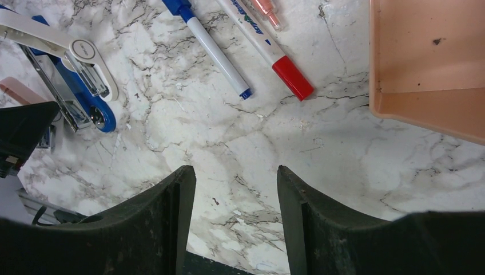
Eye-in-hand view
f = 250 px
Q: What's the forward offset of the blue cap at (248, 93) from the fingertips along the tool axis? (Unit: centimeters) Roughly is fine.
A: 6 cm
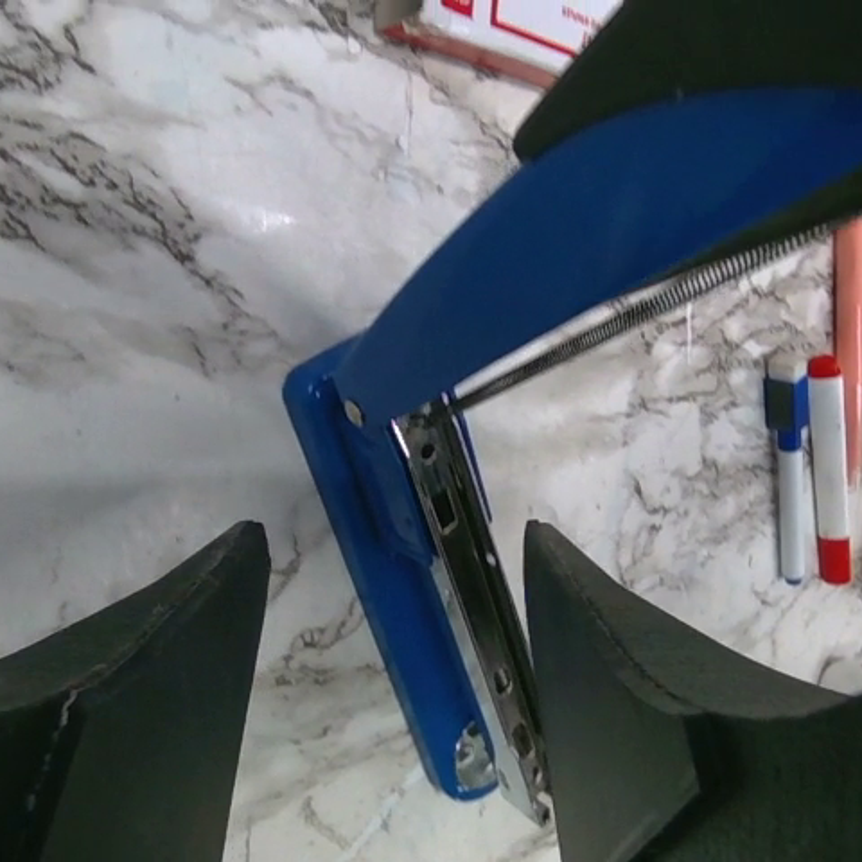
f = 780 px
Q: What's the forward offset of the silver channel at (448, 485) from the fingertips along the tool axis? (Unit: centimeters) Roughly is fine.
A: 2 cm
